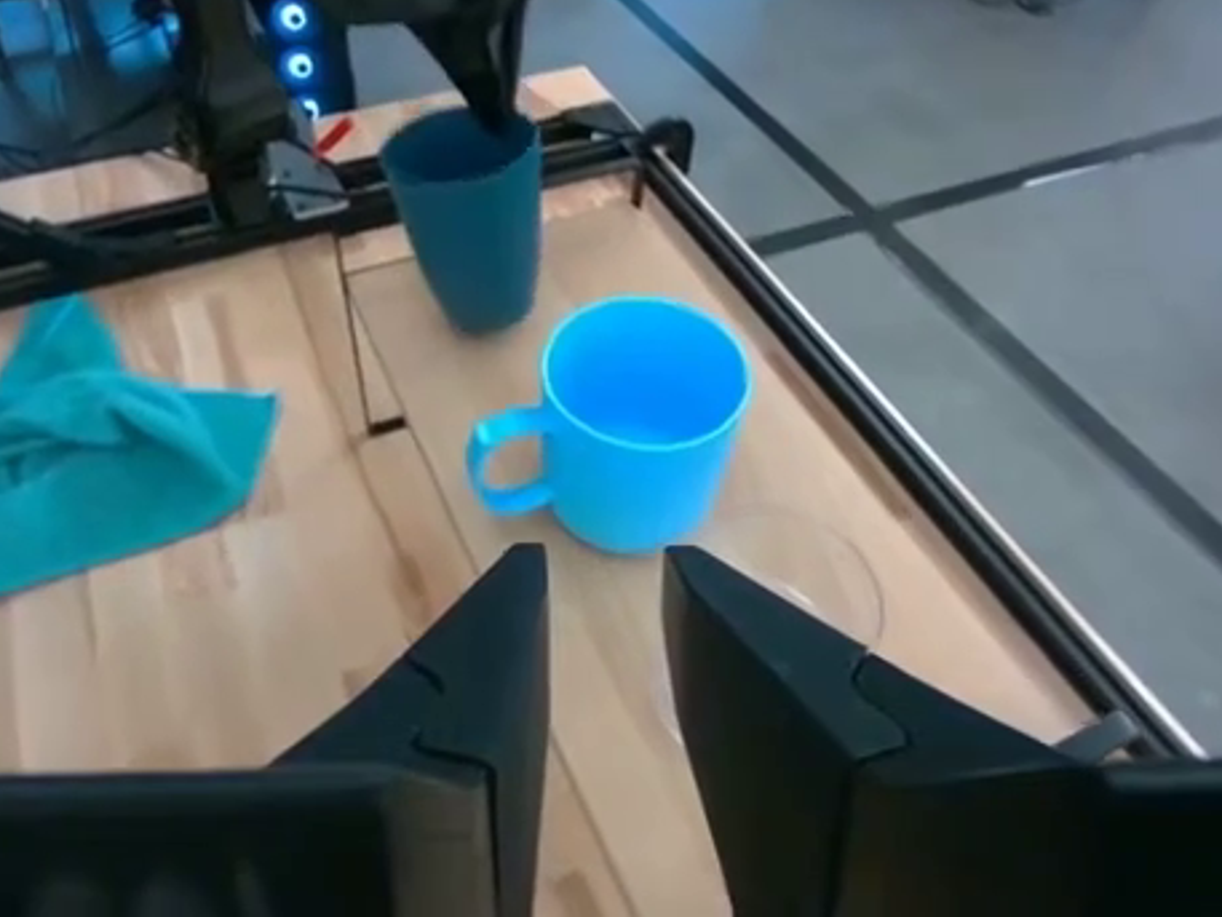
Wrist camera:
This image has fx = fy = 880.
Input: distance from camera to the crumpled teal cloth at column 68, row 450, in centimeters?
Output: About 60.9 centimeters
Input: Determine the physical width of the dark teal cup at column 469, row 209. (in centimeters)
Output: About 7.0 centimeters
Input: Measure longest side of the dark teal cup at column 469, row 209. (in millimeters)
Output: About 115 millimeters
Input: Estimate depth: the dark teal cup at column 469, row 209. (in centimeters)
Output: About 42.1 centimeters
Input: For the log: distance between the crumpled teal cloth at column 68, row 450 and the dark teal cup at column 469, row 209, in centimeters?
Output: About 37.1 centimeters
